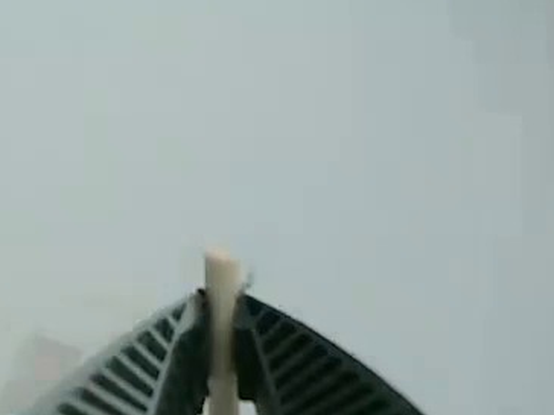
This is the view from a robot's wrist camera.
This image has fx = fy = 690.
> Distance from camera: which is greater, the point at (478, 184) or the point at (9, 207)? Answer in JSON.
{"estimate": "point at (478, 184)"}
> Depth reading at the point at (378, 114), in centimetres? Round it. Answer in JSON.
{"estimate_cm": 47}
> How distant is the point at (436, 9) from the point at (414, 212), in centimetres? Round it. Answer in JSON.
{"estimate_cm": 15}
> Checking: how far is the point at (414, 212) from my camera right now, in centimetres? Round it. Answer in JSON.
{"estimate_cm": 49}
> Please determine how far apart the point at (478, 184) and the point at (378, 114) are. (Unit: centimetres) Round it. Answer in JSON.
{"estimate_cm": 11}
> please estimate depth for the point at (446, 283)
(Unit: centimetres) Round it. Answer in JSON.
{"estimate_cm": 50}
